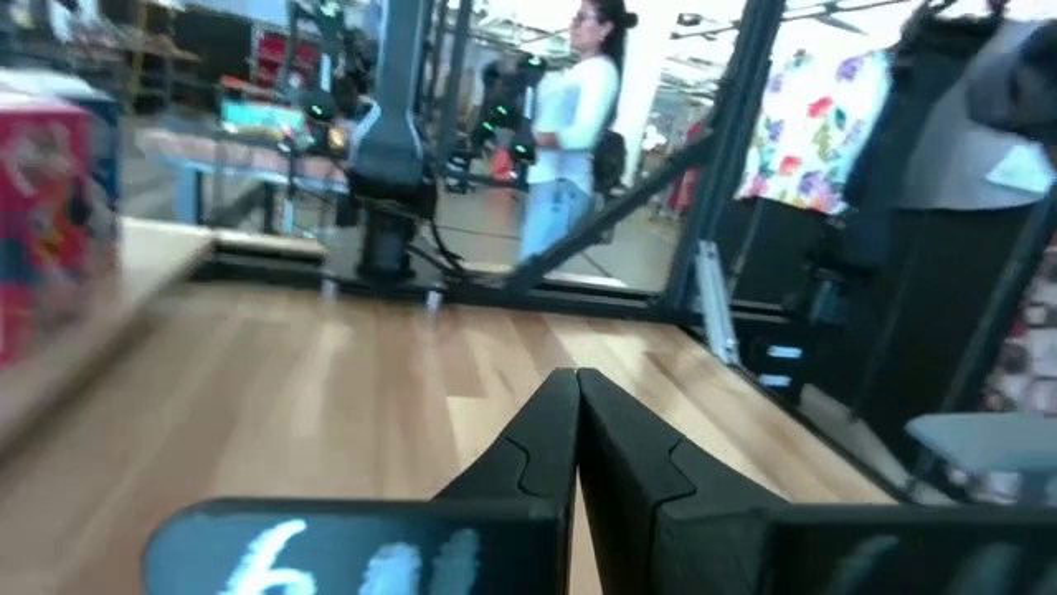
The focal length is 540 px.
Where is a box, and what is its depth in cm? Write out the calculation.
Pixel: (45, 275)
Opposite edges: (45, 98), (45, 341)
Size in pixels = 341 - 98 = 243 px
True size ≈ 12.6 cm
Distance = focal length · true size / size in pixels = 540 · 12.6 / 243 = 28.0 cm
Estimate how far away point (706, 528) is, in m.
0.05
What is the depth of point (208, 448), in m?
0.30
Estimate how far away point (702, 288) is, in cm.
64.0
